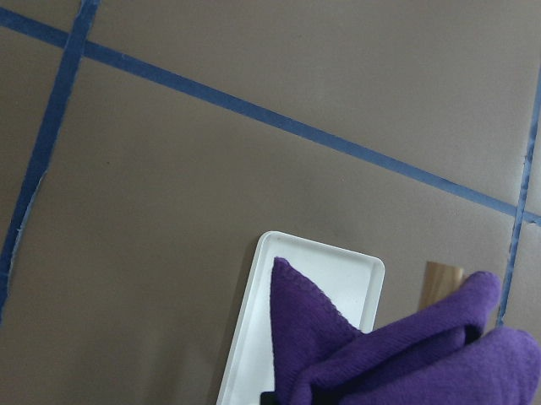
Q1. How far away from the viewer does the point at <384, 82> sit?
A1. Depth: 316 millimetres.

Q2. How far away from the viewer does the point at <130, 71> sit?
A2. Depth: 240 millimetres.

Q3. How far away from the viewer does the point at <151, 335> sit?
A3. Depth: 246 millimetres.

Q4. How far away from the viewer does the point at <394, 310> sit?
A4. Depth: 321 millimetres.

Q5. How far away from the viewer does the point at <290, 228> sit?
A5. Depth: 283 millimetres.

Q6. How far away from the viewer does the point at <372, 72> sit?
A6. Depth: 311 millimetres.

